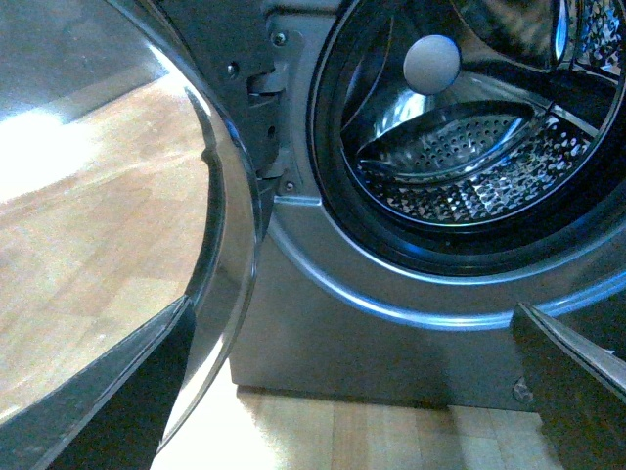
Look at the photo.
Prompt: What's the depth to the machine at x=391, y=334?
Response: 0.535 m, roughly.

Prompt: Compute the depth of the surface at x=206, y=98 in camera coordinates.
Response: Somewhere near 0.195 m.

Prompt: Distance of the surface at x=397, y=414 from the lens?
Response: Roughly 0.630 m.

